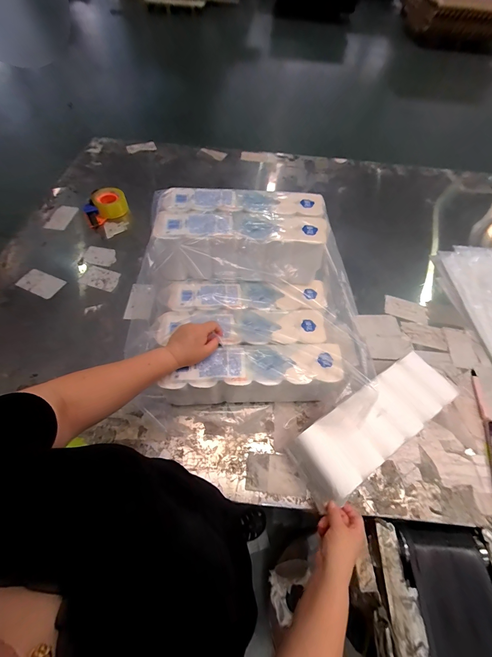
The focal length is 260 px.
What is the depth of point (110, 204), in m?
0.942
